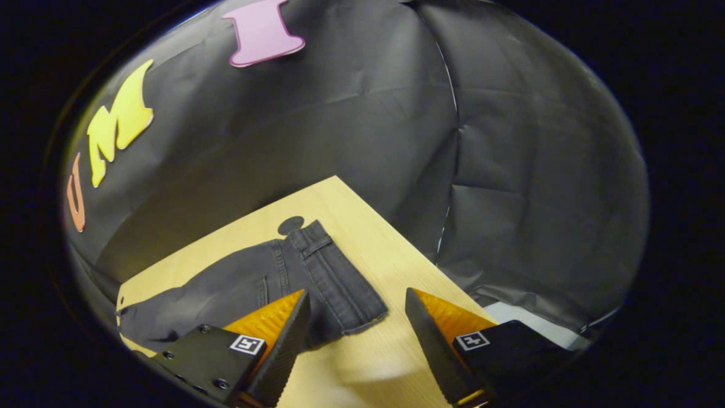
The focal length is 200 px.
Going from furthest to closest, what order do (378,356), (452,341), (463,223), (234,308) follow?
(463,223), (234,308), (378,356), (452,341)

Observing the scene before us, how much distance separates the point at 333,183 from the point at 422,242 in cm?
36.0

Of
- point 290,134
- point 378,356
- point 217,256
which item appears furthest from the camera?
point 290,134

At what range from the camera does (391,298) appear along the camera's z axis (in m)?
0.167

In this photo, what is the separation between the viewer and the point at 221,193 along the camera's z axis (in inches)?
14.70

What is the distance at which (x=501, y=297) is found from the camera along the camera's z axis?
46.9 cm

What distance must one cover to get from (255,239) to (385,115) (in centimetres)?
40.6

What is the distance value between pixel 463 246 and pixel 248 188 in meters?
0.601

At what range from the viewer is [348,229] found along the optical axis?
0.274 metres

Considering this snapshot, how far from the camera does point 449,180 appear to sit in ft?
1.649

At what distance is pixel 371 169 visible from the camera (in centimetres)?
47.5

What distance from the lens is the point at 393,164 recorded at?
1.562ft

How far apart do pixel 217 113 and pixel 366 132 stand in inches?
13.37

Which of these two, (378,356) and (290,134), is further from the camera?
(290,134)

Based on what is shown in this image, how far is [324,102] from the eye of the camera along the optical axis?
370 mm

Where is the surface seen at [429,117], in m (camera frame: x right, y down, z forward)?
(0.167, -0.245, 0.431)

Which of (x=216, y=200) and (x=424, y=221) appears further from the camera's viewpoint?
(x=424, y=221)

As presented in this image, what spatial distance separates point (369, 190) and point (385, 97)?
266 millimetres

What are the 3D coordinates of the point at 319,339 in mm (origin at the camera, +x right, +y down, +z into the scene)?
(-39, 141, 139)

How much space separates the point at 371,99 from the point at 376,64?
0.112 metres

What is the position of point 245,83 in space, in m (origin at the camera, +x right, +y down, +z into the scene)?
(-0.233, -0.287, 0.280)

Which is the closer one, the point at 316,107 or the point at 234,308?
the point at 234,308

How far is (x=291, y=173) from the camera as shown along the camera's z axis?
1.392 ft
